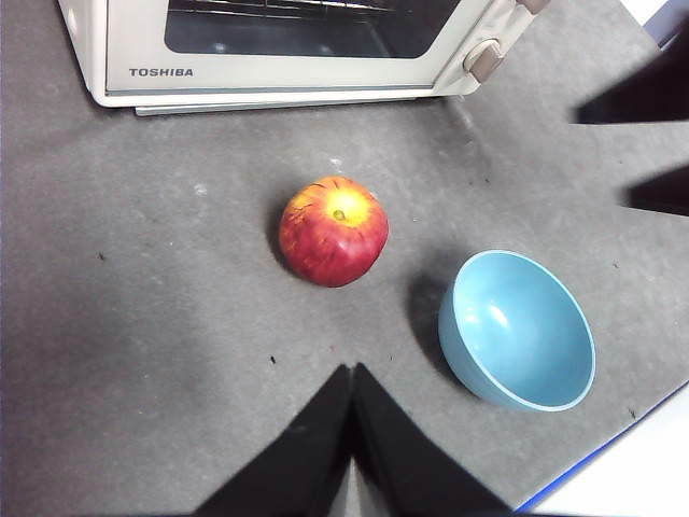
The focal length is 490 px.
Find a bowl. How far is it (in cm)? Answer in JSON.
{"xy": [517, 329], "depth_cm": 40.4}
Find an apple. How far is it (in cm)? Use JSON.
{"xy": [335, 232], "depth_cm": 31.5}
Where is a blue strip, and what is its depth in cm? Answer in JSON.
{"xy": [565, 477], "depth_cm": 37.1}
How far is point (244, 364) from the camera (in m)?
0.312
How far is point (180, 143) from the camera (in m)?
0.374
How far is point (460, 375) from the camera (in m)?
0.347
